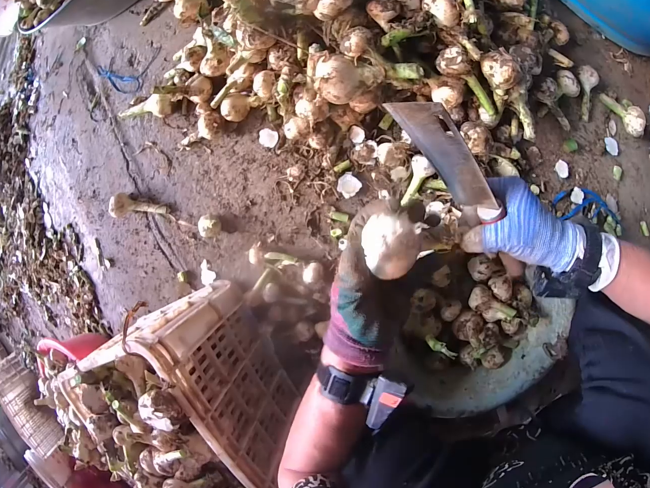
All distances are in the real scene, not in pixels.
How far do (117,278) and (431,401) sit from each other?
2.371 feet

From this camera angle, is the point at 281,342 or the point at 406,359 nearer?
the point at 406,359

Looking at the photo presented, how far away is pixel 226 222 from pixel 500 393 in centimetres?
59.0

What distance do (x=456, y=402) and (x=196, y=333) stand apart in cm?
44.5

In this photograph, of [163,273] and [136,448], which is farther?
[163,273]

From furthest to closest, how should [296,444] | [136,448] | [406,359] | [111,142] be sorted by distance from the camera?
[111,142] → [406,359] → [136,448] → [296,444]

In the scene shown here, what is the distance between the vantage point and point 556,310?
389 millimetres

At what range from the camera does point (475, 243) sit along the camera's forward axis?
0.830 feet

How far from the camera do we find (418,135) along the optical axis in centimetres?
21.9

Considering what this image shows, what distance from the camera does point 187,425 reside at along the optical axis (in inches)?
13.75

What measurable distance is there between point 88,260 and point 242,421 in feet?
1.903

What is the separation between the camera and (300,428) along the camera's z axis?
296 millimetres

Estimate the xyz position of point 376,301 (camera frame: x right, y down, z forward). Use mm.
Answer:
(46, 51, 270)

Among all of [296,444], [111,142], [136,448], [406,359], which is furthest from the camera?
[111,142]

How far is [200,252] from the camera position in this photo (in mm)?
576

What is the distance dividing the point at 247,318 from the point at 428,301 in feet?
1.071

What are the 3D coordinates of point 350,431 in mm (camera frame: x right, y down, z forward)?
(26, 197, 281)

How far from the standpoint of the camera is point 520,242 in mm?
227

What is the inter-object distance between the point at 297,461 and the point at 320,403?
0.079 meters

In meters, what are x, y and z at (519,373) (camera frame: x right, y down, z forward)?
(0.348, 0.225, 0.432)

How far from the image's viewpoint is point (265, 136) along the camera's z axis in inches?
19.58

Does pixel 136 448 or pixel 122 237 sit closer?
pixel 136 448

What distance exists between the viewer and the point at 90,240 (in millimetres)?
607
